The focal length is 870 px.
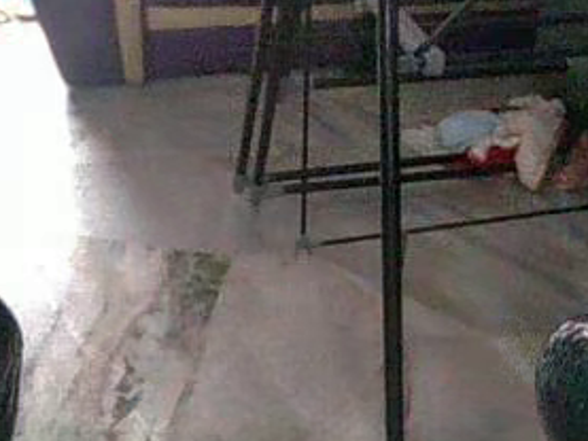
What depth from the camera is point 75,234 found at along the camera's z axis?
135.6 centimetres

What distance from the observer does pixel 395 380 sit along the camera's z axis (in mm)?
804

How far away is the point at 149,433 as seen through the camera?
3.419 feet

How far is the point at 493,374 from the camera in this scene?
119.0cm

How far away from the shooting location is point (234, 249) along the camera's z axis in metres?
1.353

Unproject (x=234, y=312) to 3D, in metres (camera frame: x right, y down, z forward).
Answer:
(-0.088, 0.134, 1.238)

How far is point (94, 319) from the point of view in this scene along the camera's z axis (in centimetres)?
120.0

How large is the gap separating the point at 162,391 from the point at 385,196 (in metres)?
0.480

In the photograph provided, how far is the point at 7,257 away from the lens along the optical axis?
1.292 m

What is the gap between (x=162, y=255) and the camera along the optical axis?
132.9 cm

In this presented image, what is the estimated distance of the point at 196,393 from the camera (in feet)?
3.625

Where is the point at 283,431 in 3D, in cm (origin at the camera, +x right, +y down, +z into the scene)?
(-1.5, 26.5, 106.6)

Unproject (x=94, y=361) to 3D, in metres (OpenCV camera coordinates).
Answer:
(-0.269, 0.190, 1.134)
